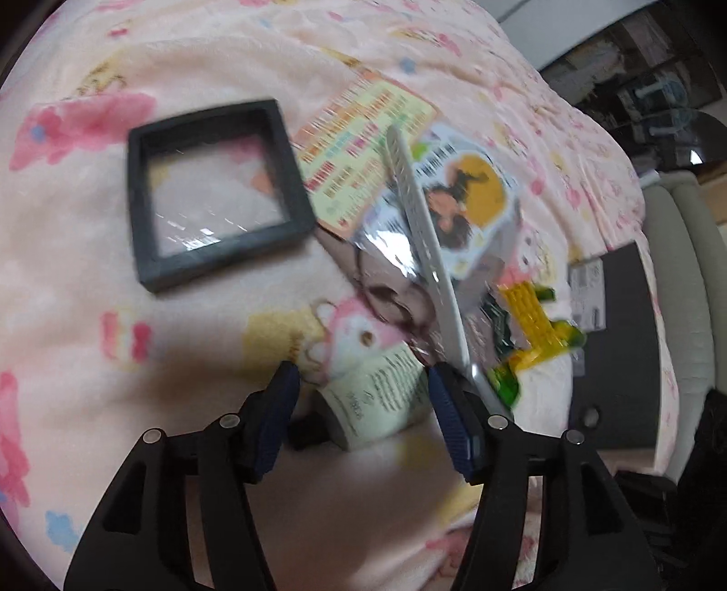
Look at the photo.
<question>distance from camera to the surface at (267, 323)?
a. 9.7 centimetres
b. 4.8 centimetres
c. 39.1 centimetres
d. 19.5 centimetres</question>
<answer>a</answer>
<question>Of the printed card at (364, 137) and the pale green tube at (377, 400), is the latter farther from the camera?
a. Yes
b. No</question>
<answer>b</answer>
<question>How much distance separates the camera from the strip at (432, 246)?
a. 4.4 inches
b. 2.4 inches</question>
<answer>a</answer>
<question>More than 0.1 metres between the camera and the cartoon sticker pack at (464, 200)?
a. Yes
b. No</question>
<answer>a</answer>
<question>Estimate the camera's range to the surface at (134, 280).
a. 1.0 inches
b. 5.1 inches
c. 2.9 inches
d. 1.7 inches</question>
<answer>c</answer>
